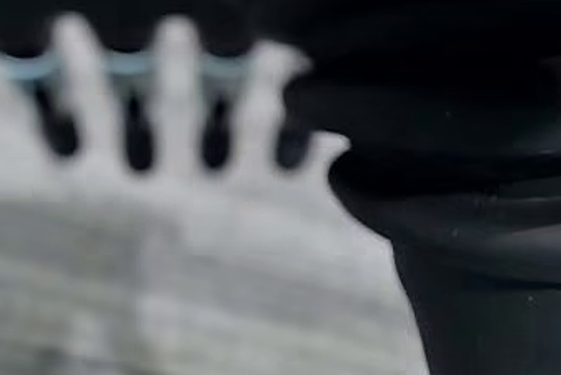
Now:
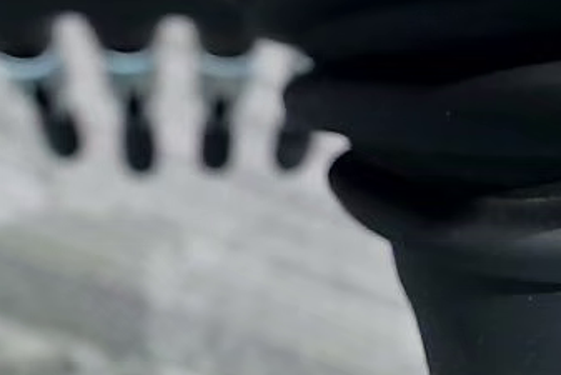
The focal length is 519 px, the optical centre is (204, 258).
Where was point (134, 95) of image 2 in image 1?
on the gripper
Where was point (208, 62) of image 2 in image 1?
on the gripper
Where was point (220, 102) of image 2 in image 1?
on the gripper
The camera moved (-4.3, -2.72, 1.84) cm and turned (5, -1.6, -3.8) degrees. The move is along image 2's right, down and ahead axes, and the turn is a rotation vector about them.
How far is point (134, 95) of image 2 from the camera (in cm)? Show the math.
Match in image 1: it moves with the camera, so can't triangulate
Estimated depth ≈ 14.3 cm
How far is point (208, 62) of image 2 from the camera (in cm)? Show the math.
Match in image 1: it moves with the camera, so can't triangulate
Estimated depth ≈ 13.2 cm
